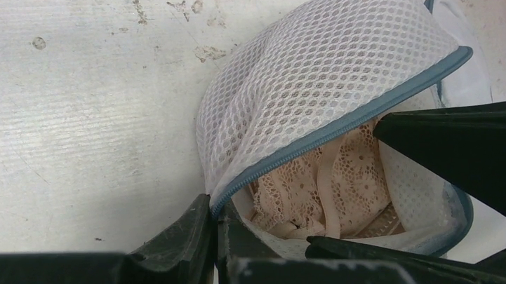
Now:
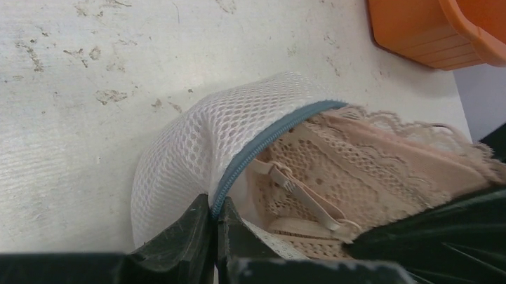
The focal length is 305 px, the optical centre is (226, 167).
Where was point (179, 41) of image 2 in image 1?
out of view
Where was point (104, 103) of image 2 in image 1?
[203, 60]
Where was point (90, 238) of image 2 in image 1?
[179, 198]
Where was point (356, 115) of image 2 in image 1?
moved
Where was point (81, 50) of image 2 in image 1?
[184, 2]
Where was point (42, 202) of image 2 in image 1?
[138, 157]
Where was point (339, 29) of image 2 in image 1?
out of view
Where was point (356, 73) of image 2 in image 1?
[489, 39]
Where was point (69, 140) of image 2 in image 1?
[167, 97]
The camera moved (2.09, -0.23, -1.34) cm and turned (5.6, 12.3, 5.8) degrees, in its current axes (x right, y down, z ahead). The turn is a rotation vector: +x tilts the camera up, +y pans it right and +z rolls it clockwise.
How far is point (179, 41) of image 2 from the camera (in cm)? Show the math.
Match in image 1: out of view, so can't triangulate
Depth by eye ≈ 25.5 cm
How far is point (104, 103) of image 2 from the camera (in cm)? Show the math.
Match in image 1: (203, 60)
Lens distortion: small
Without the rotation = (203, 60) rotated by (-5.6, -12.3, -5.8) degrees = (127, 95)
Shift in x = 127 - 104 = 23 px
Pixels from centre = 127 - 226 = -99 px
Depth = (focal length * move right - pixels from centre * move ahead) / shift = (305 * 2.09 - (-99) * (-1.34)) / 23 = (637.45 - 132.66) / 23 = 504.79 / 23 = 21.9 cm
